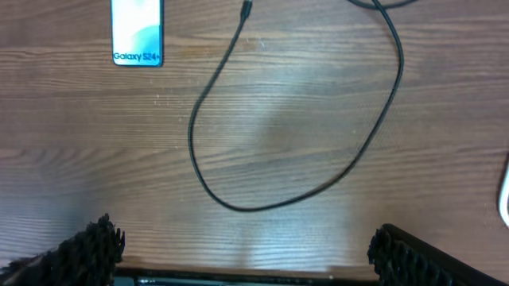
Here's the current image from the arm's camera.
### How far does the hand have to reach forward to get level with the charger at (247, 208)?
~24.2 centimeters.

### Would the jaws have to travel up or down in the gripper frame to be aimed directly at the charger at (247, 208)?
Down.

